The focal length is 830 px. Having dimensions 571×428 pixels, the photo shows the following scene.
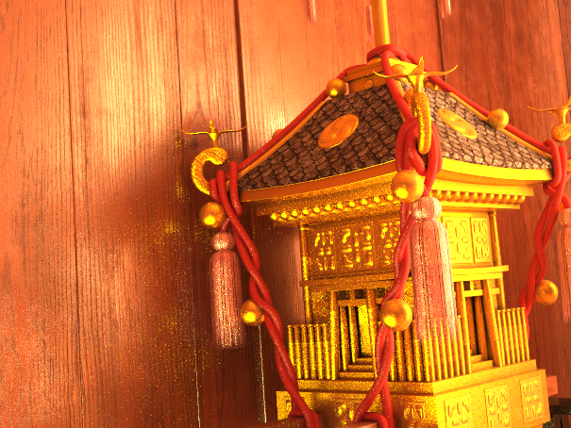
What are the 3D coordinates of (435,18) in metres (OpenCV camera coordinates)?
(0.44, -0.58, 2.44)

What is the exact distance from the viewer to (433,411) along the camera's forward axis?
1388mm

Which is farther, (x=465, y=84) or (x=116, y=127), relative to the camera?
(x=465, y=84)

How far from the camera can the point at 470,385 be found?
1.48 metres

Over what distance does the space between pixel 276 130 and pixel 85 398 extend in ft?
2.11

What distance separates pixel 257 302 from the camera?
1.61 metres

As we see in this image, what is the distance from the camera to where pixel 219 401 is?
1.70 metres

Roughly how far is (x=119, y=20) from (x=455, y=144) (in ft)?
2.29

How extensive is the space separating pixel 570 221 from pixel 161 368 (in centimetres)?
86

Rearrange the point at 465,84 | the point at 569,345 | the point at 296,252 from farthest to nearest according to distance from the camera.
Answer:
the point at 569,345 → the point at 465,84 → the point at 296,252

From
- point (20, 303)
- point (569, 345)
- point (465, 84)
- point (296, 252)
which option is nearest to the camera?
point (20, 303)

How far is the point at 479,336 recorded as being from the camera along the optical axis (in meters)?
1.58

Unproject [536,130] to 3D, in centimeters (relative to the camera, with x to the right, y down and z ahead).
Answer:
(85, -28, 281)

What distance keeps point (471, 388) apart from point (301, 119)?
0.63 m

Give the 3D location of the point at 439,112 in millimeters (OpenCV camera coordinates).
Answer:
(293, -193, 1574)

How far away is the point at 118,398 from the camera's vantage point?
5.05ft

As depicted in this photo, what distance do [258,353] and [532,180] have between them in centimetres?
67

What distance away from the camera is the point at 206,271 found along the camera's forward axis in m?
1.72

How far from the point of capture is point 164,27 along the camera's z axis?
1.72 metres

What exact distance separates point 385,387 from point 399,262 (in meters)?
0.22

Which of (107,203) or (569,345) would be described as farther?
(569,345)

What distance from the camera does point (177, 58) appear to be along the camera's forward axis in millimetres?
1732

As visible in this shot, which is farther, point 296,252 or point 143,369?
point 296,252
